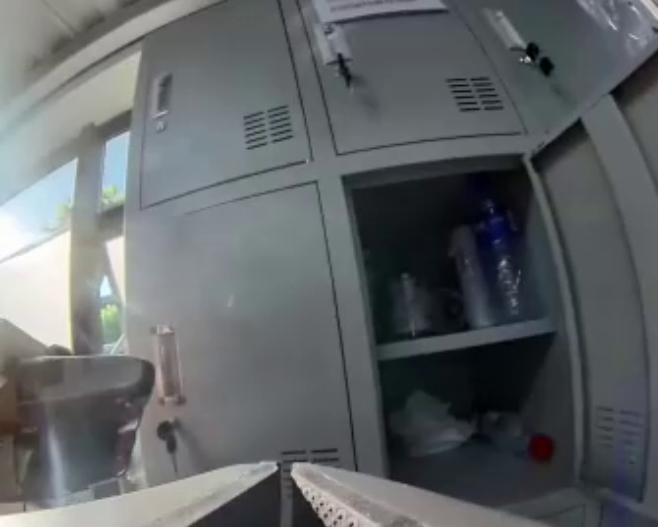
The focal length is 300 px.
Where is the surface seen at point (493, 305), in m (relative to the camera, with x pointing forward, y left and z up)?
(0.438, -0.260, -0.059)

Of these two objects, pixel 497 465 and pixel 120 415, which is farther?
pixel 497 465

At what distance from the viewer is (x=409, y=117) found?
1.266 feet

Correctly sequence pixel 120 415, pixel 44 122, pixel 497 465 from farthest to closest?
pixel 44 122 → pixel 497 465 → pixel 120 415

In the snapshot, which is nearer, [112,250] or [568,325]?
[568,325]

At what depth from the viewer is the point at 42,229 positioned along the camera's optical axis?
1.334 meters

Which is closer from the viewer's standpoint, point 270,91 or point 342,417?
point 342,417

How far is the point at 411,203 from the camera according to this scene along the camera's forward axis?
465 mm

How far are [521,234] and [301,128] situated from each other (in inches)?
13.50

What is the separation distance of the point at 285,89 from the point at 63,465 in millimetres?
505

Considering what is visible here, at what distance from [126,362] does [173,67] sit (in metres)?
0.545

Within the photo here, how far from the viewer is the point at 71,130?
1360 mm

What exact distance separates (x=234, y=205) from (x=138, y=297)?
18.6 cm

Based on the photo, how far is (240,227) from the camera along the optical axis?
36.8 centimetres

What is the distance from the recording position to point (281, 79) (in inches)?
16.70

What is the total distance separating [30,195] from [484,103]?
2432mm

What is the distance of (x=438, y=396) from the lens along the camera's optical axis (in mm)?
570

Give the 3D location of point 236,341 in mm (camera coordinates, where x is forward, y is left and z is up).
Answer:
(333, 110, -91)

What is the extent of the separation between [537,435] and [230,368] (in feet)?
1.472

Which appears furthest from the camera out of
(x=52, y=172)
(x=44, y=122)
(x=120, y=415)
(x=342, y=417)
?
(x=52, y=172)

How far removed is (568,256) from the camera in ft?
1.034

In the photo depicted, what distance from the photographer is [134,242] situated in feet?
1.256

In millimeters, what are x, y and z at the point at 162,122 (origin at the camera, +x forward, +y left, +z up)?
(433, 265, 241)
